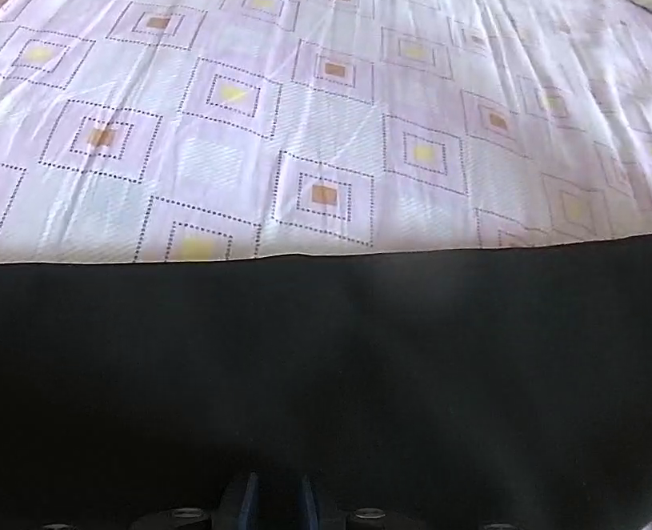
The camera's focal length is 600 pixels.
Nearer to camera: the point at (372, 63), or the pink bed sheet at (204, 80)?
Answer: That would be the pink bed sheet at (204, 80).
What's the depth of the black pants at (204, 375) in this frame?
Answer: Approximately 0.154 metres.
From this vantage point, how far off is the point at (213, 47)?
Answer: It's about 0.245 metres away.
